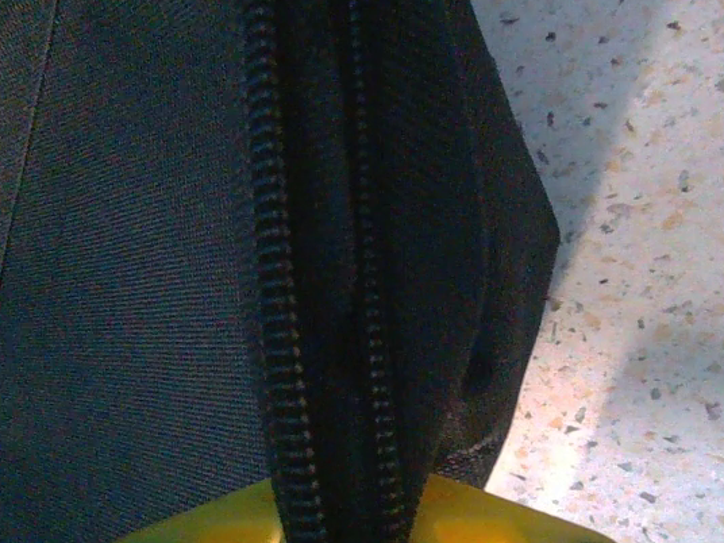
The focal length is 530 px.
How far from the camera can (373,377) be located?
0.07 metres

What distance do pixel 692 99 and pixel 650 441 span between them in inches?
2.65

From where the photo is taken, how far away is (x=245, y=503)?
7.4 cm

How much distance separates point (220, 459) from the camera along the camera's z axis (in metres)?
0.16

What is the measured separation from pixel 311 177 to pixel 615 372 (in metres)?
0.08

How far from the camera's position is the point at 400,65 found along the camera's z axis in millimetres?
72

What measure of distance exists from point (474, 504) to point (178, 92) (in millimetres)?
146

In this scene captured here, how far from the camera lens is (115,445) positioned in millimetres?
186

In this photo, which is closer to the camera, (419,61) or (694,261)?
(419,61)

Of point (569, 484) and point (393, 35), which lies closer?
point (393, 35)

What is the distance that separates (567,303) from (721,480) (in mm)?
45

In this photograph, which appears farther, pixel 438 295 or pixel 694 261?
pixel 694 261

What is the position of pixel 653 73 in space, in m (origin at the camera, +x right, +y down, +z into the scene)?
(0.055, -0.037, 0.102)

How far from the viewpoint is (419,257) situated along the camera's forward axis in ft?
0.24

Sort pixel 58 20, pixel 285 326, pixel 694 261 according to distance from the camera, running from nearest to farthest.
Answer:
pixel 285 326 < pixel 694 261 < pixel 58 20

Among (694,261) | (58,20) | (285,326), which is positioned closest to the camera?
(285,326)

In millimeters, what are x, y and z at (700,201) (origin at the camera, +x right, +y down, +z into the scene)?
(63, -13, 100)

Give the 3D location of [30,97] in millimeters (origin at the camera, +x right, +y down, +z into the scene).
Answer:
(-127, -66, 200)

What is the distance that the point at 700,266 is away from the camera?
0.10 metres

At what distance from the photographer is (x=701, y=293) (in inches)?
4.00

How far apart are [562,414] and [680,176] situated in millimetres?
54

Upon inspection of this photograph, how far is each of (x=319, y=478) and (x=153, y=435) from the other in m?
0.13

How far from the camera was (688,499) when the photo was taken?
0.11 m
